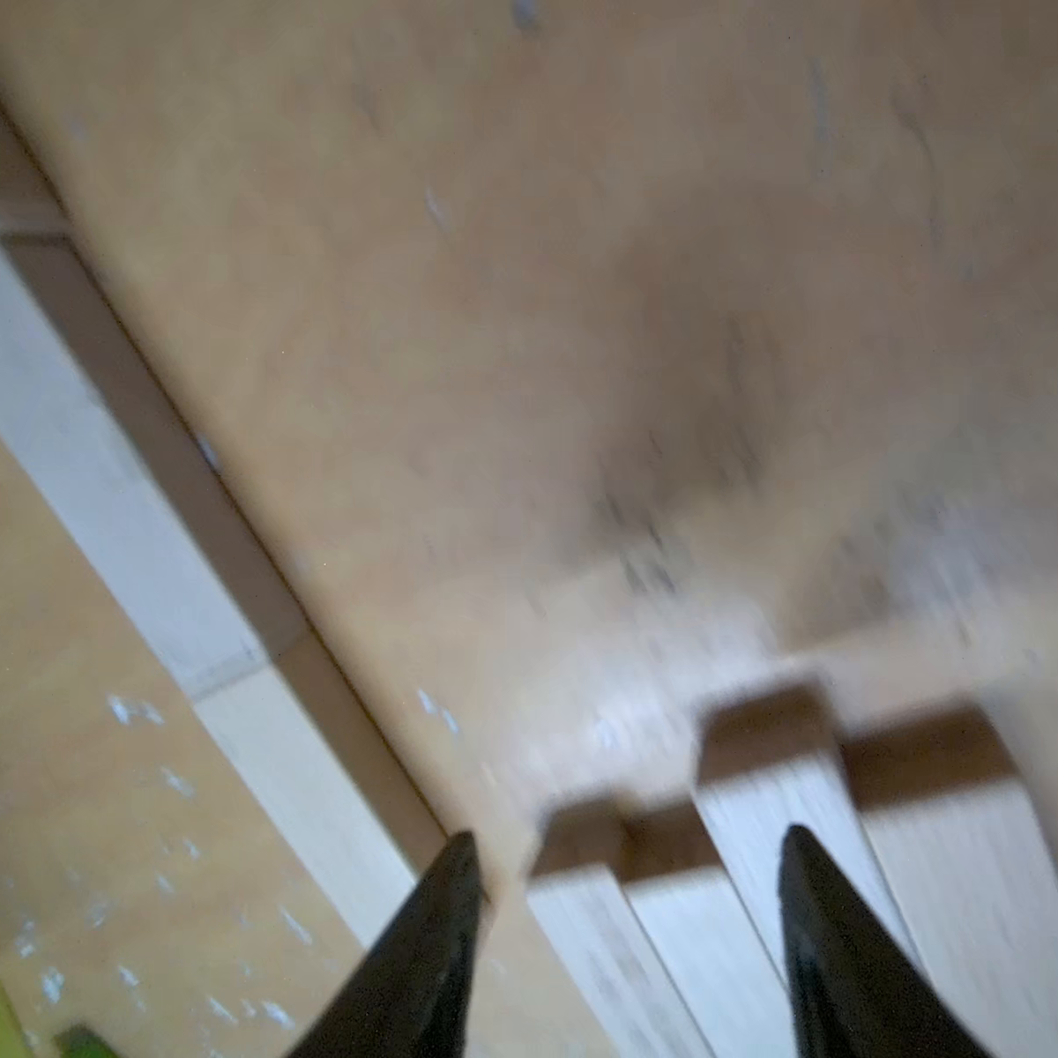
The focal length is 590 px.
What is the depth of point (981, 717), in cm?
11.2
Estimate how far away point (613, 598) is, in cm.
12.0
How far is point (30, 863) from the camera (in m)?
0.196
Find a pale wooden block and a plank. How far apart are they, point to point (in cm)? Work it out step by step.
Pale wooden block: at (20, 321), depth ≈ 11.1 cm
Plank: at (773, 780), depth ≈ 11.2 cm
Gap in the image plane ≈ 16.3 cm
Depth gap = 11.2 - 11.1 = 0.1 cm
Distance = √(gap in the image plane² + depth gap²) = √(16.3² + 0.1²) = 16.3 cm
